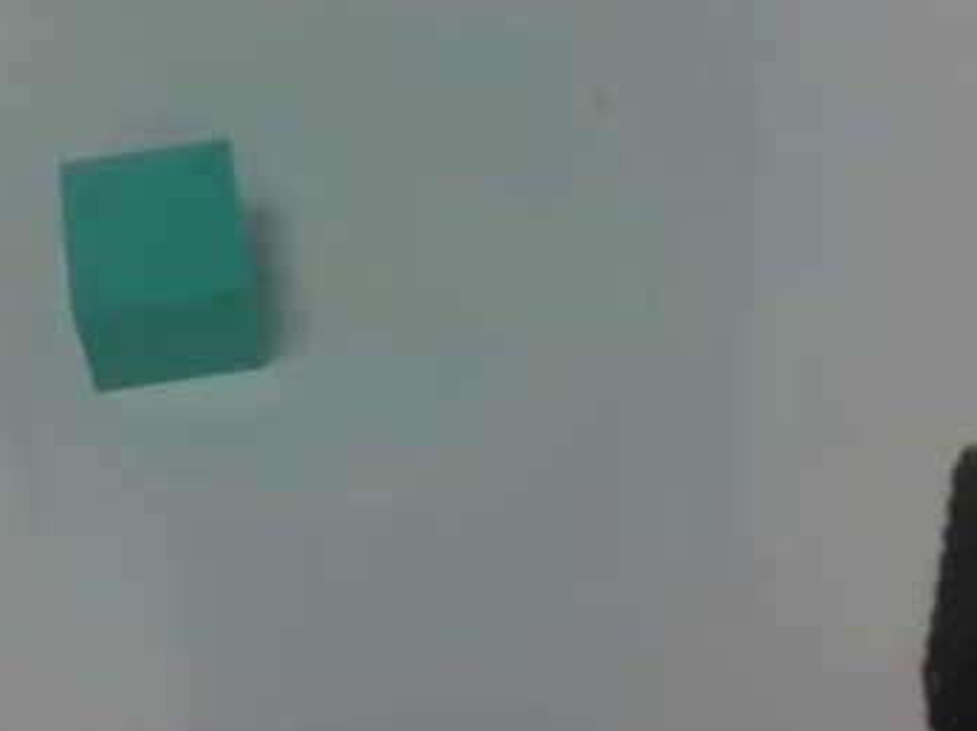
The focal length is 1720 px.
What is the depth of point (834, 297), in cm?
41.8
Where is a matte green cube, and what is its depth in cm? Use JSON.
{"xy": [153, 221], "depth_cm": 38.8}
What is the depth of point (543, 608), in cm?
37.2
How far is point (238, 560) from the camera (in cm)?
38.0
